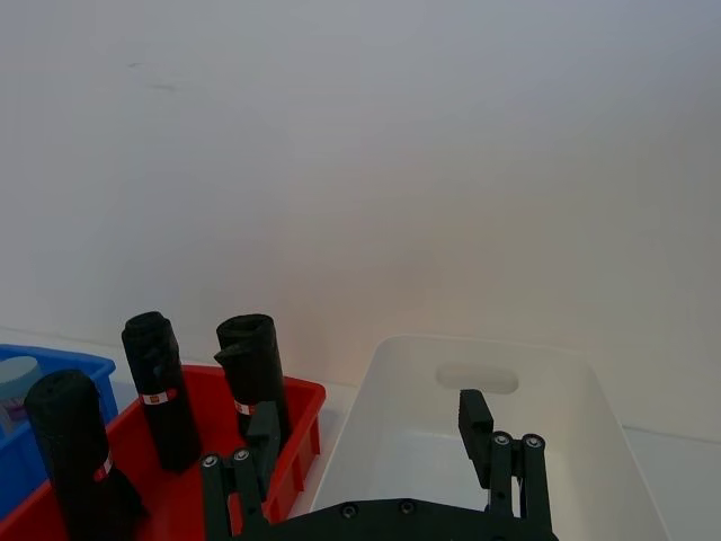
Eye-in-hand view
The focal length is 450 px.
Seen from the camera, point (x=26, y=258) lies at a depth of 25 inches.
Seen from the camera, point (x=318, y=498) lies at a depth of 10 inches.
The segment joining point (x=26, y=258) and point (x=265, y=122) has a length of 17 inches.
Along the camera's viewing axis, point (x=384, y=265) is 19 inches out.
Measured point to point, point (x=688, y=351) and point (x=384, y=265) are 12 inches apart.
